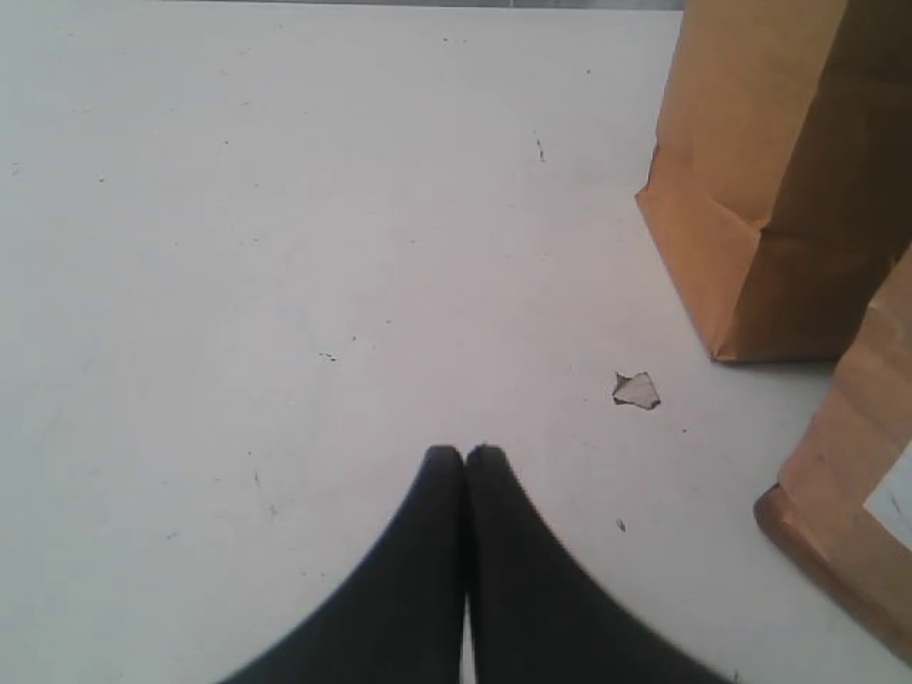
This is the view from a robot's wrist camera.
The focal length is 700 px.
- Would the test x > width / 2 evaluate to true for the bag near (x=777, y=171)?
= yes
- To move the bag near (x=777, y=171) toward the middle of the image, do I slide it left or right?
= left
